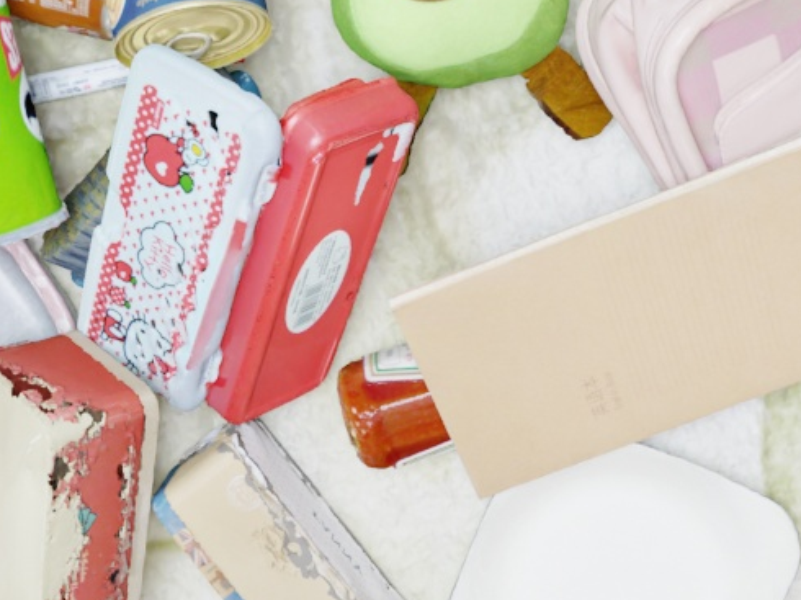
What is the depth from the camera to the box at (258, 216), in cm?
73.2
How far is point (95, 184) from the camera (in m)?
0.756
